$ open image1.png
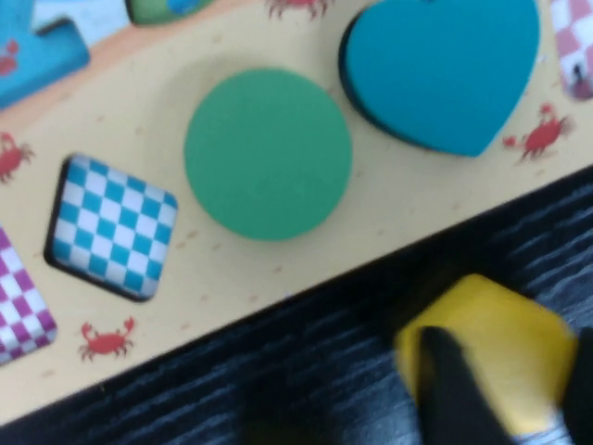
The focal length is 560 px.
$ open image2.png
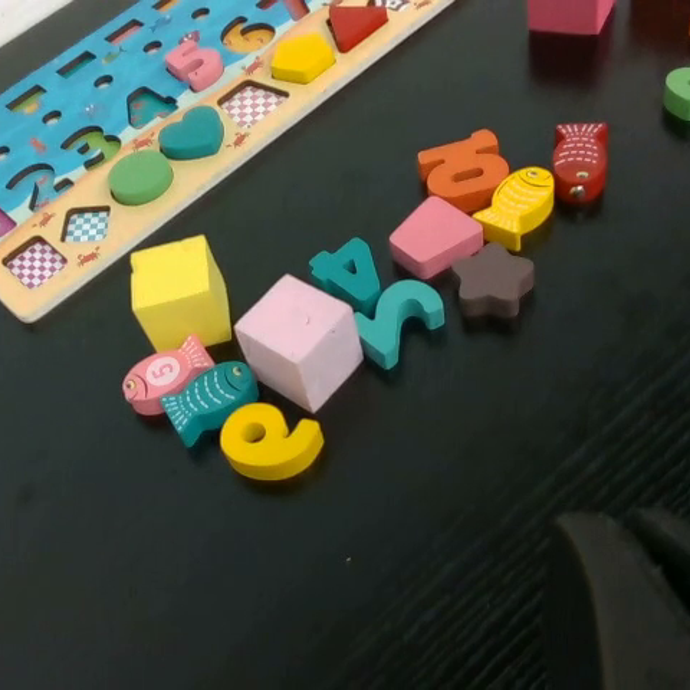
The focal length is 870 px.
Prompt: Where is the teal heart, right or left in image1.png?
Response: right

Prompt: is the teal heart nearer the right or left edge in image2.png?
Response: left

